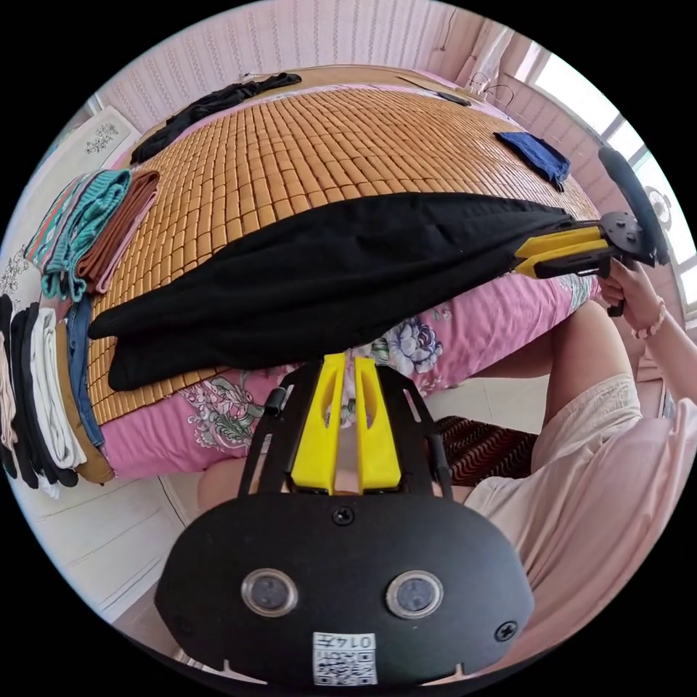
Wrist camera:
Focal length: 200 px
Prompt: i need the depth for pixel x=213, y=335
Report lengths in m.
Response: About 0.214 metres.

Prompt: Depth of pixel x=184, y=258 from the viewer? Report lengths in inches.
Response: About 9.1 inches.

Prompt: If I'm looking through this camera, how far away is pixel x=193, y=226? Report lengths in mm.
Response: About 239 millimetres.

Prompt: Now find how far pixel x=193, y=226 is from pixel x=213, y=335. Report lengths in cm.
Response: About 21.7 centimetres.

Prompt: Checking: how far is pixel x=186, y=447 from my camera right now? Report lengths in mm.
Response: About 219 millimetres.

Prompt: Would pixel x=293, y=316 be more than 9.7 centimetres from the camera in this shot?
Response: Yes.

